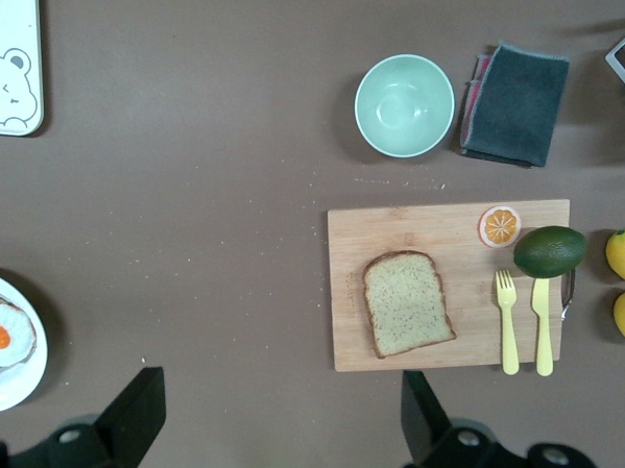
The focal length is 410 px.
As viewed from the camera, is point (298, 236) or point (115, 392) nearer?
point (298, 236)

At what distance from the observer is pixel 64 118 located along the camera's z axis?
1.776ft

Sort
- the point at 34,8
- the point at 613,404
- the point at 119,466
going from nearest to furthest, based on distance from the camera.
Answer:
the point at 119,466
the point at 34,8
the point at 613,404

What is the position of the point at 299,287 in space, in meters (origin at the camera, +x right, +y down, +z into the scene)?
(-0.018, 0.076, 0.581)

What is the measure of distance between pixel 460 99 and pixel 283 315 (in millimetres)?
385

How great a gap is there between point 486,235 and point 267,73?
365mm

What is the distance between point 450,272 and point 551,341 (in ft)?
0.599

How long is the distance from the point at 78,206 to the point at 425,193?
1.585ft

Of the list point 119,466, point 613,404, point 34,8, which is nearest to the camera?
point 119,466

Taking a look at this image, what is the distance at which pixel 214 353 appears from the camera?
60.1 cm

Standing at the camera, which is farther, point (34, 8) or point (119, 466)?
point (34, 8)

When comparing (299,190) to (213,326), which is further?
(213,326)

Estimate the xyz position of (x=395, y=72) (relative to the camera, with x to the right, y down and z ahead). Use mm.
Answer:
(103, -200, 496)

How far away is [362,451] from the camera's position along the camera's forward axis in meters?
0.629

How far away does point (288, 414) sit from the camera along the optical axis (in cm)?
61.8

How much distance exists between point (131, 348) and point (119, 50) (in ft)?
1.378

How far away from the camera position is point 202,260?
0.575 metres

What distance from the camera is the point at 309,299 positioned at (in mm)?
585

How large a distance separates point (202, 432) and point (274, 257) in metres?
0.304

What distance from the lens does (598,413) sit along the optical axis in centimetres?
60.9

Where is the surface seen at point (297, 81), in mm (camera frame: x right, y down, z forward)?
(-19, -200, 529)

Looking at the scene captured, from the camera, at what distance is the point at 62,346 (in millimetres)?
602

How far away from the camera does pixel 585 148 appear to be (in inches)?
21.23
